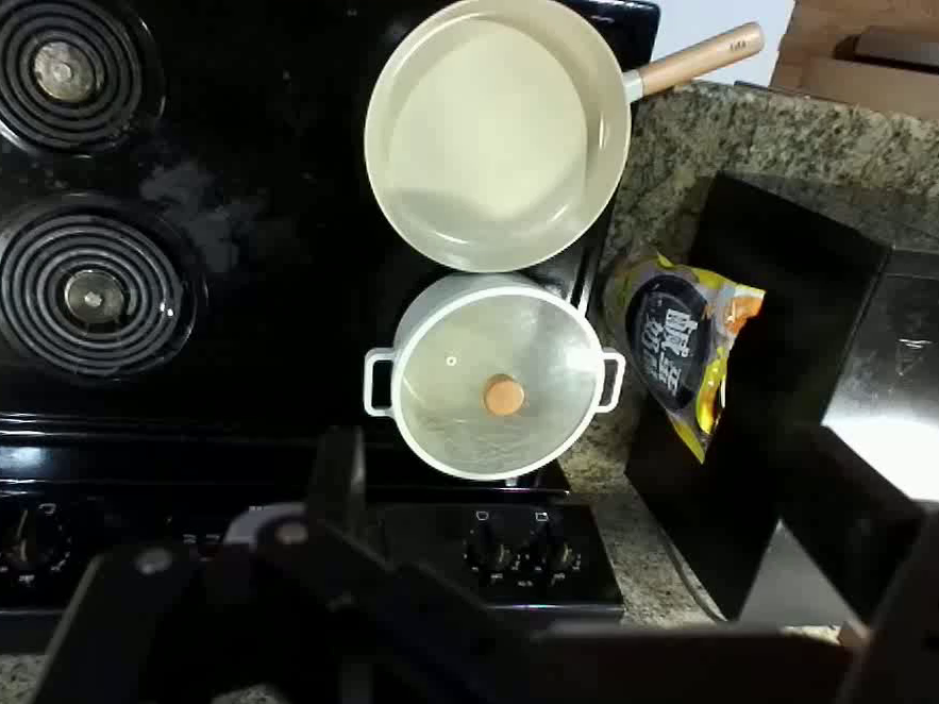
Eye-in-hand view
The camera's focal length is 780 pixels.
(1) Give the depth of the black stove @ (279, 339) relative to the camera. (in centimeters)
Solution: I'd say 93.1 cm.
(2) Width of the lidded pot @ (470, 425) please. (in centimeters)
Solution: Probably around 23.8 cm.
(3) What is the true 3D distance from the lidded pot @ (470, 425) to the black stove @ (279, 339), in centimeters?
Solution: Best guess: 25.0 cm.
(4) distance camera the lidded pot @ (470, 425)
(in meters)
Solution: About 0.907 m from the camera.
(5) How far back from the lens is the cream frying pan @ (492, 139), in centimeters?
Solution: It's about 84.8 cm away.
